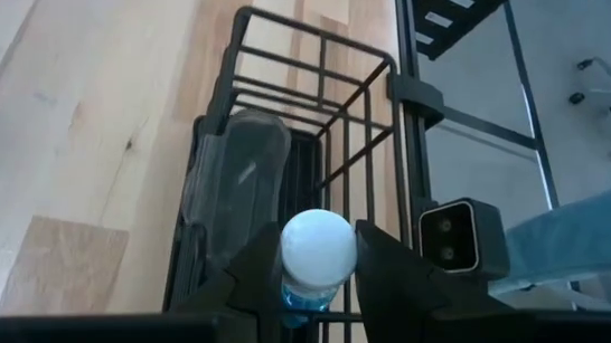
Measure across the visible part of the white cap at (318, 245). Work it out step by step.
True span ~ 2.1 cm
Opposite edges: (318, 209), (318, 287)
Apparent span = 287 - 209 = 78 px
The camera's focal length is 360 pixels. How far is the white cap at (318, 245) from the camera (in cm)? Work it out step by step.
Depth = focal length * true span / apparent span = 360 * 2.1 / 78 = 9.7 cm
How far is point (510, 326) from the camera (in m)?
0.041
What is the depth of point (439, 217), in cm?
23.7
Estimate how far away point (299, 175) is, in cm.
24.2
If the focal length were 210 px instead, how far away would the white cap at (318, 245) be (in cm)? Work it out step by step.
Depth = focal length * true span / apparent span = 210 * 2.1 / 78 = 5.7 cm
